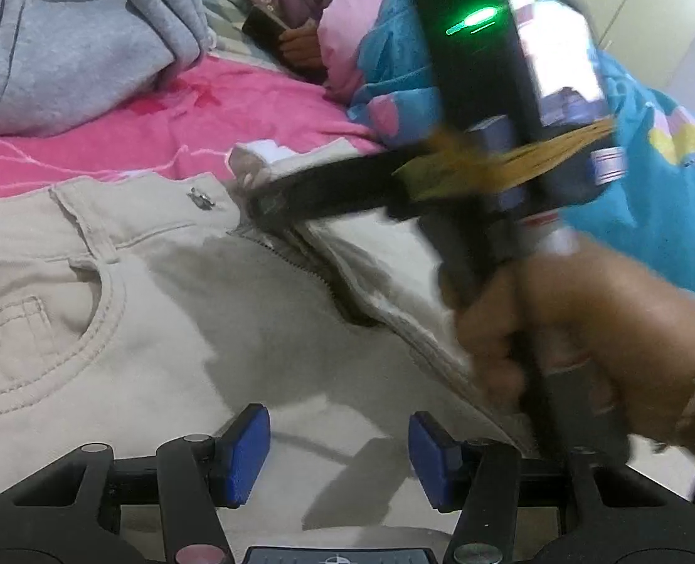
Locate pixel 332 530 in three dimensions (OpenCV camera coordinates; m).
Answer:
(-0.004, 0.076, 0.128)

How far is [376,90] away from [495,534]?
60.8 centimetres

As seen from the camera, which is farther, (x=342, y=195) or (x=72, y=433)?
(x=342, y=195)

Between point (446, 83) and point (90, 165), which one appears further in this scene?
point (90, 165)

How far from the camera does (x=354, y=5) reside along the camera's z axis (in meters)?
0.640

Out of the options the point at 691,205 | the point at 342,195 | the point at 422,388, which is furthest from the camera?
the point at 691,205

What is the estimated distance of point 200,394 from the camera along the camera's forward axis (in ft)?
0.519

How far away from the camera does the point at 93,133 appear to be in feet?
0.924

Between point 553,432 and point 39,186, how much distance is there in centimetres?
27.4

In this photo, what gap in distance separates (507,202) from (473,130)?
0.022m

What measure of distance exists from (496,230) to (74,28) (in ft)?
1.006

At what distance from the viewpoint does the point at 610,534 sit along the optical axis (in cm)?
6.1

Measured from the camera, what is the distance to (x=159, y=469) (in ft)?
0.280

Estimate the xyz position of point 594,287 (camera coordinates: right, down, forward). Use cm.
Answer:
(8.0, 0.1, 13.7)

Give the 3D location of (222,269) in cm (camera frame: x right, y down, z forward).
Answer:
(-5.9, -0.6, 21.8)

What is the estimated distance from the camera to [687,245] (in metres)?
0.351

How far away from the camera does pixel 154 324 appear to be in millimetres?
167

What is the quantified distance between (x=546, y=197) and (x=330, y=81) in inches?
23.91

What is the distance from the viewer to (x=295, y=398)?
0.179 metres

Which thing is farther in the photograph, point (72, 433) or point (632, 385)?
point (632, 385)

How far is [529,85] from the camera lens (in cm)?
11.6

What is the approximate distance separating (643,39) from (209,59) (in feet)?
6.936

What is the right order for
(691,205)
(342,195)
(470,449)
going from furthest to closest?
(691,205)
(342,195)
(470,449)
